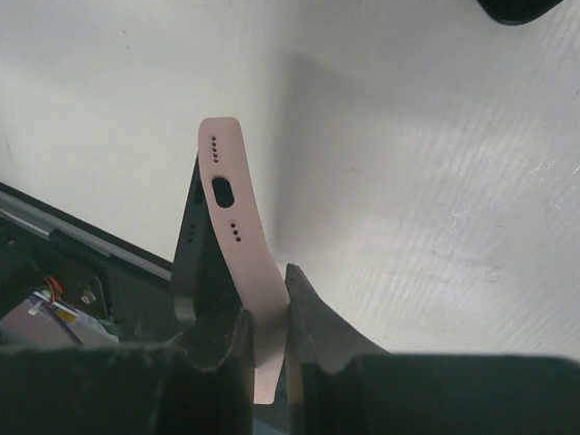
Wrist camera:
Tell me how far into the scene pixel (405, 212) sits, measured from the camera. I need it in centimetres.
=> around 20.7 centimetres
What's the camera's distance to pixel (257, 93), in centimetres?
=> around 20.2 centimetres
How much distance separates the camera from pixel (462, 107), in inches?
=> around 6.7 inches
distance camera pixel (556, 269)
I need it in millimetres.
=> around 193 millimetres
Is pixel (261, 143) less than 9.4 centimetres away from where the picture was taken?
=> no
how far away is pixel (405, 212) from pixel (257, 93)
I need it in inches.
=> around 3.8 inches
